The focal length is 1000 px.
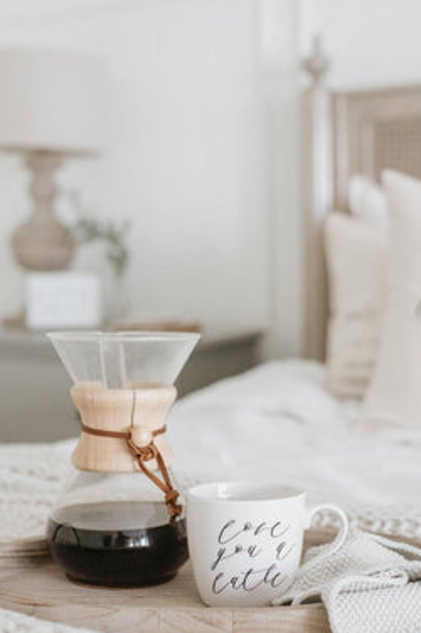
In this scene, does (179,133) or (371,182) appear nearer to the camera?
(371,182)

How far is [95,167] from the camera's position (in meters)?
2.93

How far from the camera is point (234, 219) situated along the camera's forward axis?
2.72m

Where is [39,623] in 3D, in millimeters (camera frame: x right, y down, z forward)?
(-114, 204, 662)

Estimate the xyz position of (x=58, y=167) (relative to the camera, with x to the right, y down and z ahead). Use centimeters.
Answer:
(-42, -42, 280)

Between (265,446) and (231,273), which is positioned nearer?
(265,446)

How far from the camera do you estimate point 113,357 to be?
30.4 inches

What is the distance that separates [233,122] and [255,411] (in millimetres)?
1227

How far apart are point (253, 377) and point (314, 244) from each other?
492 mm

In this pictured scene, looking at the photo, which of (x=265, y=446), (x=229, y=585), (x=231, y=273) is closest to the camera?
(x=229, y=585)

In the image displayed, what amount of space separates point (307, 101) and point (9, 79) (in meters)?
0.77

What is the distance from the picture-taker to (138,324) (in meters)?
2.33

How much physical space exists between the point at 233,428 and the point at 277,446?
0.42 ft

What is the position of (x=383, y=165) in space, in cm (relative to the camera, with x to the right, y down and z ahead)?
(41, -36, 239)

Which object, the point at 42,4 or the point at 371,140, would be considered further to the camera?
the point at 42,4

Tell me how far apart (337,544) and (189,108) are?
7.07 feet

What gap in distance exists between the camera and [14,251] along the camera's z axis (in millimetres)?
2778

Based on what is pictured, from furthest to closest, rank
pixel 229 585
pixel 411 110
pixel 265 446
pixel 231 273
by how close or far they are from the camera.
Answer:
pixel 231 273
pixel 411 110
pixel 265 446
pixel 229 585

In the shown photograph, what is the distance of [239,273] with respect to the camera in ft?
8.94

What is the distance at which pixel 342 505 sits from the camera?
3.22 ft

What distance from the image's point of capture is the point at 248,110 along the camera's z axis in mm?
2677

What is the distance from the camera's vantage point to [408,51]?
2.43 meters

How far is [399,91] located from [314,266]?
46cm
